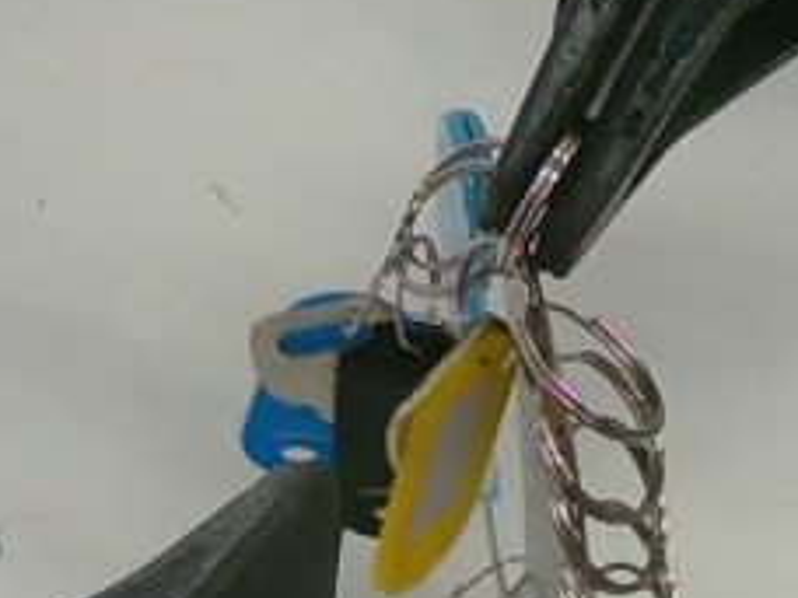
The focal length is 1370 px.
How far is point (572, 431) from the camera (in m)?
0.17
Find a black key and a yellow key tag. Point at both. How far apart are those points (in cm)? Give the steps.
Black key: at (390, 361), depth ≈ 19.7 cm
Yellow key tag: at (446, 431), depth ≈ 18.0 cm
Offset in the image plane ≈ 1.3 cm
Depth offset = 19.7 - 18.0 = 1.7 cm
Total distance = √(offset in the image plane² + depth offset²) = √(1.3² + 1.7²) = 2.1 cm
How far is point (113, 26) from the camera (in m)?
0.50
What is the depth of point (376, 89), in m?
0.49
